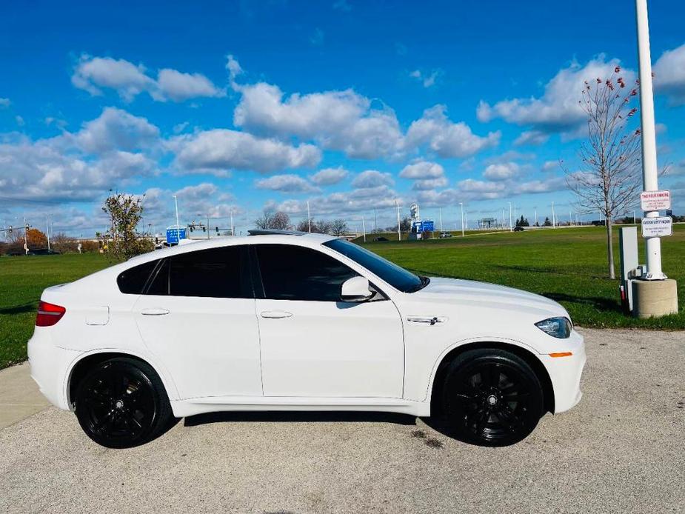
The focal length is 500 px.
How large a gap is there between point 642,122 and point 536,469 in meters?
7.42

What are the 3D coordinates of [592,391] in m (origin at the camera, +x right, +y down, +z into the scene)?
(2.49, 1.34, 4.98)

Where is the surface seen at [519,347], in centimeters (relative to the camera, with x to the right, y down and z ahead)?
(134, 69, 377)

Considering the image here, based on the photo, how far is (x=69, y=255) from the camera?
74938 millimetres

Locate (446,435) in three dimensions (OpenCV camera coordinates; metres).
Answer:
(0.84, 1.44, 4.02)

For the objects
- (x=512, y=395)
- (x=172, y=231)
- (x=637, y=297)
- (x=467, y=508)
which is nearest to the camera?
(x=467, y=508)

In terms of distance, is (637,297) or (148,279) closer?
(148,279)

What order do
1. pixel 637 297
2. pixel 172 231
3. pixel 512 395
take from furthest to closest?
pixel 172 231
pixel 637 297
pixel 512 395

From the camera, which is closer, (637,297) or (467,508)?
(467,508)

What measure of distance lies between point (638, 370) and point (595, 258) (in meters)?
23.1

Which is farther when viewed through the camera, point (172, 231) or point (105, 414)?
point (172, 231)

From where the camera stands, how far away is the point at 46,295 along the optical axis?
422 centimetres

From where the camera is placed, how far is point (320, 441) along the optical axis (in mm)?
4004

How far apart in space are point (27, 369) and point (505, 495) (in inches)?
248

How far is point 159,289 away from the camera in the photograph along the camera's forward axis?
4055 mm

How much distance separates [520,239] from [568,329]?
7024 cm

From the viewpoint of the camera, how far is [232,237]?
14.0 ft

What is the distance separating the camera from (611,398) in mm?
4773

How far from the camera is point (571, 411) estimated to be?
4465 mm

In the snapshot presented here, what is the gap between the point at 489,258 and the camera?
1224 inches

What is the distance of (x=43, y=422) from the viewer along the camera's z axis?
4.70m

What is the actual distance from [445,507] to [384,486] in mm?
441

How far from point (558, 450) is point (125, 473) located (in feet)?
10.4
